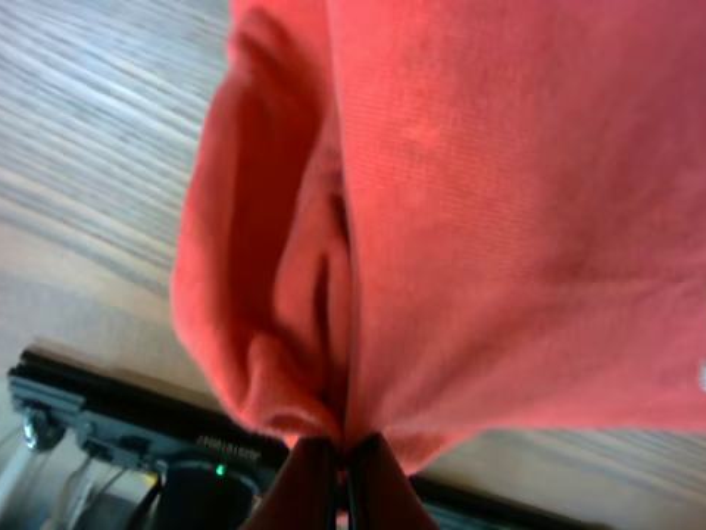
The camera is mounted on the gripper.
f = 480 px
Distance from camera: which is greater, the point at (312, 498) or the point at (27, 415)? The point at (27, 415)
How far away from the viewer does the point at (584, 37) sit? 13.7 cm
Which one's further back, the point at (459, 482) or the point at (140, 80)? The point at (459, 482)
what depth is the point at (527, 458) at 32.2 cm
Estimate the camera's range to the point at (118, 140). 18.5 cm
Distance, the point at (527, 458) to the point at (118, 140)? 30.8 cm
